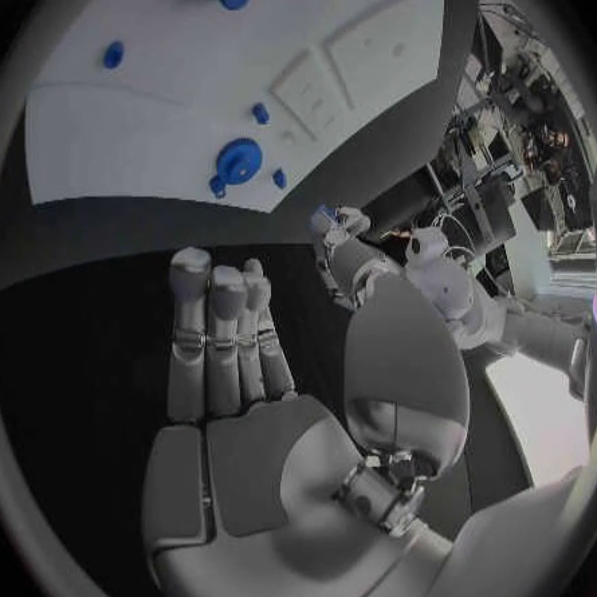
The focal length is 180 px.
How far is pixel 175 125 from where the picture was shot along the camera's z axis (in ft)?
0.38

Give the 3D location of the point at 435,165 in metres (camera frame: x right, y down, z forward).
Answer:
(1.037, -0.797, 0.993)

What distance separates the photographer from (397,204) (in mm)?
1248

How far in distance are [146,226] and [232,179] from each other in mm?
148

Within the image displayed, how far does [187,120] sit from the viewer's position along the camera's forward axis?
0.12 m

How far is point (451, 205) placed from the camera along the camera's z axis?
1.00 metres

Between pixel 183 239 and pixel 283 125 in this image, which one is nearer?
pixel 283 125

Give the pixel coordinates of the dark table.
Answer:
[89, 259]

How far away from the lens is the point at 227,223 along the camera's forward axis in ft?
1.11

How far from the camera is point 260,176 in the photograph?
0.26 meters

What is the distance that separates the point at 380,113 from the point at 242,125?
22.5 cm

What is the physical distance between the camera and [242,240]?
0.45m

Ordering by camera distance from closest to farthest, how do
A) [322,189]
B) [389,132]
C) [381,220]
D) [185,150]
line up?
[185,150], [389,132], [322,189], [381,220]

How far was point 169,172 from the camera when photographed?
0.521ft

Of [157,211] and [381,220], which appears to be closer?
[157,211]

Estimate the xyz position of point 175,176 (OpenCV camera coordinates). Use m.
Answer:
(-0.149, -0.117, 0.168)

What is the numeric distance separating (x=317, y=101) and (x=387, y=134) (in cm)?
22.0

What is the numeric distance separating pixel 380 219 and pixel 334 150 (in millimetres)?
1273
